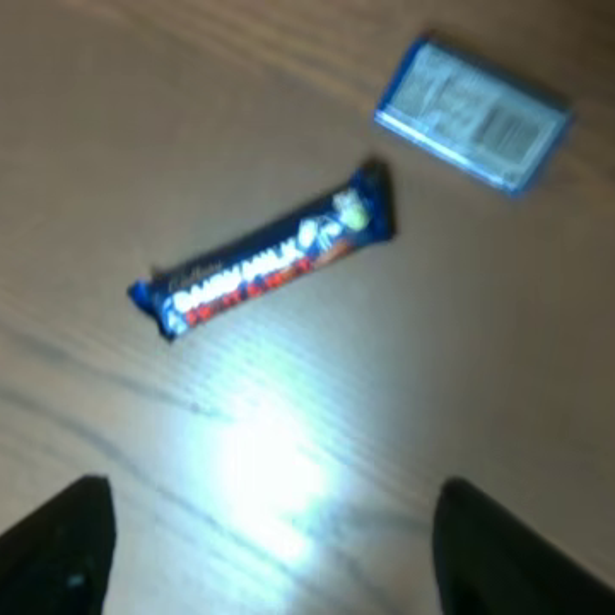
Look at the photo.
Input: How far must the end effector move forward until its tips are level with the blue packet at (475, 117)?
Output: about 18.3 centimeters
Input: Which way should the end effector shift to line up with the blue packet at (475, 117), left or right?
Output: right
